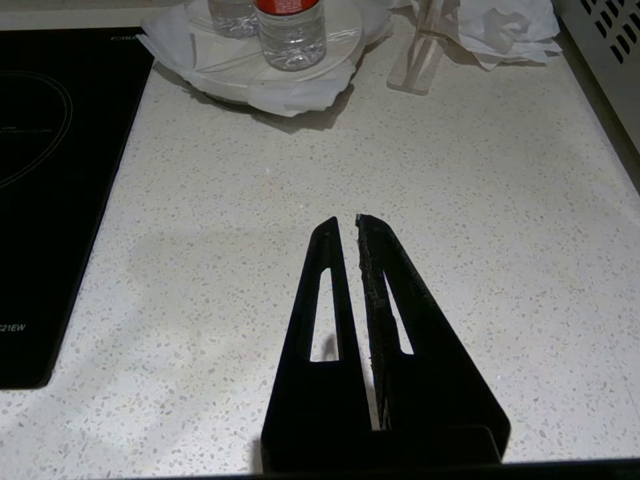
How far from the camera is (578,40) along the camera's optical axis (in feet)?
1.44

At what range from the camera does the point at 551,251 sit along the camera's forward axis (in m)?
0.34

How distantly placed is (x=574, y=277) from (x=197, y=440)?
0.964ft

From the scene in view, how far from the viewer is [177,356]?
0.974ft

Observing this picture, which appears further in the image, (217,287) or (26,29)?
(26,29)

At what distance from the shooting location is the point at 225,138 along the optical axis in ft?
1.36

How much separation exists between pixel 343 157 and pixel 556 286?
206 mm

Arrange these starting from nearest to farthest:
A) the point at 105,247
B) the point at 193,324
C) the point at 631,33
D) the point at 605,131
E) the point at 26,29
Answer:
the point at 193,324 → the point at 105,247 → the point at 631,33 → the point at 605,131 → the point at 26,29

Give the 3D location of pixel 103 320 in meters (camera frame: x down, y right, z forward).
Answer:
(0.059, -0.160, 0.314)

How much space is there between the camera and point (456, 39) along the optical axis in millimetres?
443

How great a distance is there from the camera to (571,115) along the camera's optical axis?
0.42 metres

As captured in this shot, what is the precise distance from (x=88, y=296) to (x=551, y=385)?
0.34m

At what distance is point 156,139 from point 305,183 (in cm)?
15.7

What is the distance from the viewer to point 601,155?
1.285 feet

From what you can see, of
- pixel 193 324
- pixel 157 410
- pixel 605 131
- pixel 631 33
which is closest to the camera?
pixel 157 410

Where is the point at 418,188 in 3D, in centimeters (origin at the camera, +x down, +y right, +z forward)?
(-4.5, 8.5, 37.4)

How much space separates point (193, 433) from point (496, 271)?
243 mm

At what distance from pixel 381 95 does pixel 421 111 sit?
4.5 cm

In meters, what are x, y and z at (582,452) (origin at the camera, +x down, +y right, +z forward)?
(0.129, 0.159, 0.257)

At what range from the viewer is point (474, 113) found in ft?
1.39

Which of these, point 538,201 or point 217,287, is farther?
point 538,201

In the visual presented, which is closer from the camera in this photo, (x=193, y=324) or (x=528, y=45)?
(x=193, y=324)

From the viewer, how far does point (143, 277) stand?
0.33m
